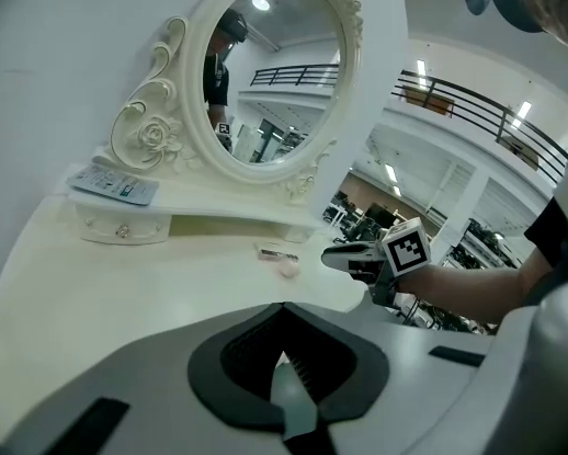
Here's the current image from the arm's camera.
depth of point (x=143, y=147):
0.25m
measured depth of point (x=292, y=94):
3.77m
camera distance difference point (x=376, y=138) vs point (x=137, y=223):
2.91m
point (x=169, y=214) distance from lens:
0.26m
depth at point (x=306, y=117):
3.82m
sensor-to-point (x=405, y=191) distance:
3.91m
